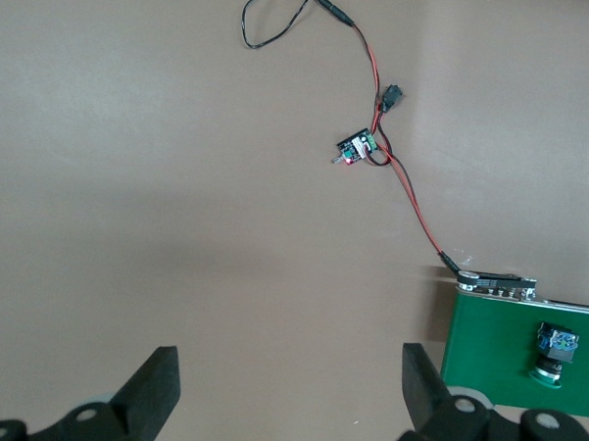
### Ignoring left-right and up-down, how far ahead of the fingers along the gripper's pointing direction is the small circuit board located at 354,147? Report lengths in cm.
39.0 centimetres ahead.

### If I wanted my jaws lined up with the small circuit board located at 354,147, how far would I slide sideways? Report lengths in cm.
Estimate: 6.3 centimetres right.

### In the image, to point at the small circuit board located at 354,147, up or down for the end effector?
Go up.

